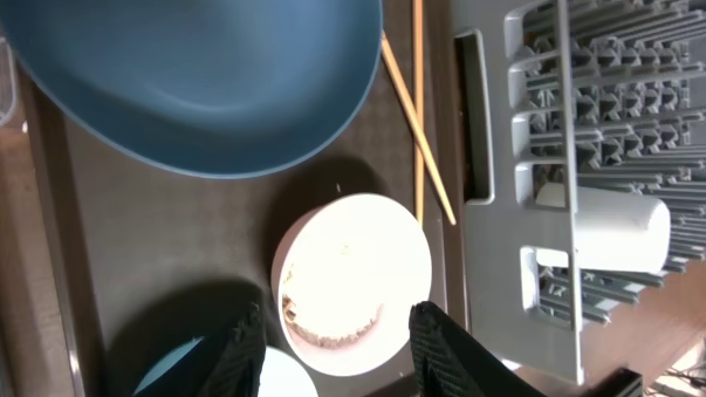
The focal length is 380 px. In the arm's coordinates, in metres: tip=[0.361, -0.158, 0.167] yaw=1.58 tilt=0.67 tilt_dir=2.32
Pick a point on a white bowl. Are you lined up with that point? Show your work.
White bowl: at (367, 221)
Where the gripper would land if lowered vertically: (196, 233)
Gap right in the image: about 0.116 m
Gap up in the image: about 0.004 m
Image right, in the arm's axes = (cos(yaw), sin(yaw)) = (cos(1.58), sin(1.58)) = (-0.009, 1.000)
Image up, in the arm's axes = (-sin(yaw), cos(yaw)) = (-1.000, -0.009)
Move = gap right * image right + gap up * image up = 0.116 * (-0.009, 1.000) + 0.004 * (-1.000, -0.009) = (-0.005, 0.116) m
New position = tip + move = (0.361, -0.158) + (-0.005, 0.116) = (0.356, -0.042) m
Length of the move = sqrt((-0.005)^2 + 0.116^2) = 0.116 m
Lined up (within 0.02 m)? 0.116 >= 0.02, so no
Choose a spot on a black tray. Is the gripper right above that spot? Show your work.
Black tray: at (163, 237)
Where the gripper would land if lowered vertically: (196, 233)
Gap right in the image: about -0.020 m
Gap up in the image: about -0.001 m
Image right, in the arm's axes = (cos(yaw), sin(yaw)) = (cos(1.58), sin(1.58)) = (-0.009, 1.000)
Image up, in the arm's axes = (-sin(yaw), cos(yaw)) = (-1.000, -0.009)
Move = gap right * image right + gap up * image up = -0.020 * (-0.009, 1.000) + (-0.001) * (-1.000, -0.009) = (0.001, -0.020) m
New position = tip + move = (0.361, -0.158) + (0.001, -0.020) = (0.362, -0.178) m
Length of the move = sqrt(0.001^2 + (-0.020)^2) = 0.02002 m
Lined up (within 0.02 m)? 0.02002 >= 0.02, so no
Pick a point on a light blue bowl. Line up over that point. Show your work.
Light blue bowl: at (210, 68)
Where the gripper would land if lowered vertically: (196, 233)
Gap right in the image: about 0.007 m
Gap up in the image: about 0.105 m
Image right, in the arm's axes = (cos(yaw), sin(yaw)) = (cos(1.58), sin(1.58)) = (-0.009, 1.000)
Image up, in the arm's axes = (-sin(yaw), cos(yaw)) = (-1.000, -0.009)
Move = gap right * image right + gap up * image up = 0.007 * (-0.009, 1.000) + 0.105 * (-1.000, -0.009) = (-0.105, 0.006) m
New position = tip + move = (0.361, -0.158) + (-0.105, 0.006) = (0.256, -0.152) m
Length of the move = sqrt((-0.105)^2 + 0.006^2) = 0.105 m
Lined up before the move (within 0.02 m)? 0.105 >= 0.02, so no
